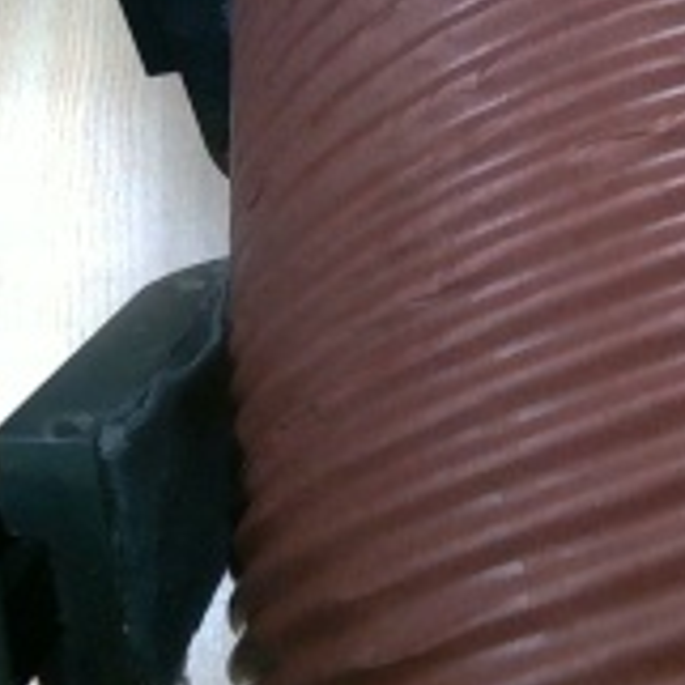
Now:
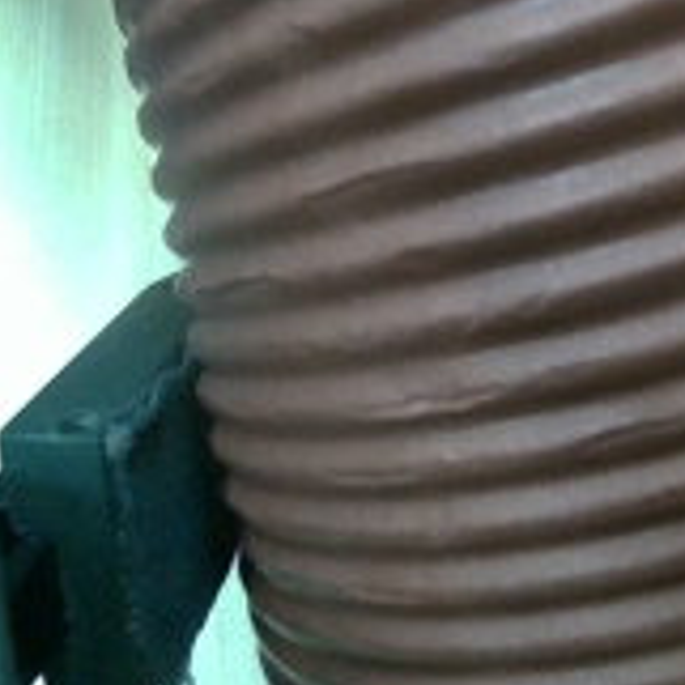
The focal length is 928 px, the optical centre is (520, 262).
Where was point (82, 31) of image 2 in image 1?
out of view
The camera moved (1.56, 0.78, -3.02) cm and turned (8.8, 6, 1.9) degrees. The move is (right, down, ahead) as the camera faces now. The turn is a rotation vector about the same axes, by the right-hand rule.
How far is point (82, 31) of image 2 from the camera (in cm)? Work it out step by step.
Match in image 1: out of view, so can't triangulate
Depth by eye ≈ 27.3 cm
